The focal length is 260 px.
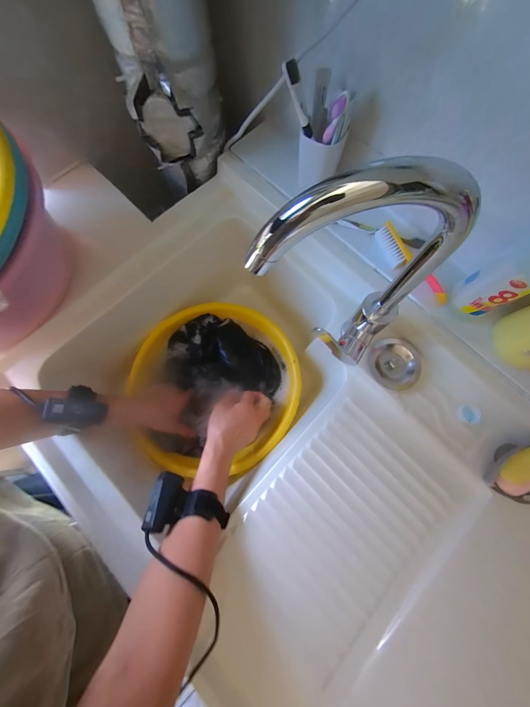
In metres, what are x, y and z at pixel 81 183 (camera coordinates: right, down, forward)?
(-0.355, -0.329, 0.503)

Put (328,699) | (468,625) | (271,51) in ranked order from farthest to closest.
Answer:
(271,51)
(468,625)
(328,699)

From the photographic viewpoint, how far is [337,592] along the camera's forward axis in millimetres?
371

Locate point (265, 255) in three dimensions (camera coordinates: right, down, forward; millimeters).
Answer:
(0, -68, 181)

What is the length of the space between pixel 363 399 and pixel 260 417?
0.606ft

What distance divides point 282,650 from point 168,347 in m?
0.541

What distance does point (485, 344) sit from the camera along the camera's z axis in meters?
0.385

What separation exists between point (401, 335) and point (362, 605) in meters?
0.398

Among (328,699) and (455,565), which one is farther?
(455,565)

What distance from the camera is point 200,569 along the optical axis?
0.984ft

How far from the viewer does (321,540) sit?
1.293 ft

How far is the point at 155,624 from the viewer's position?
0.875 feet

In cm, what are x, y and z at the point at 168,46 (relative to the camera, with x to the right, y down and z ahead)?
(-12.6, -39.9, 33.8)

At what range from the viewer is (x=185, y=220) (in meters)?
0.490

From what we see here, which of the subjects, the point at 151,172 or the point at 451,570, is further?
the point at 151,172

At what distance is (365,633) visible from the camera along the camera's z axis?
1.147 ft

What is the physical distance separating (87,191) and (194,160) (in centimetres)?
21.5

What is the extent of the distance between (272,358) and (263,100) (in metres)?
0.417

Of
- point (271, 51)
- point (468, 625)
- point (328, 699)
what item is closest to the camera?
point (328, 699)

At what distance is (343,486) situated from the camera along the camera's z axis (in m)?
0.410

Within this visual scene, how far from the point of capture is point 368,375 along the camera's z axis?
0.432 metres

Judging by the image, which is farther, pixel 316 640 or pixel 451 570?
pixel 451 570

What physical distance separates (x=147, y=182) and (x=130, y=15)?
15.85 inches
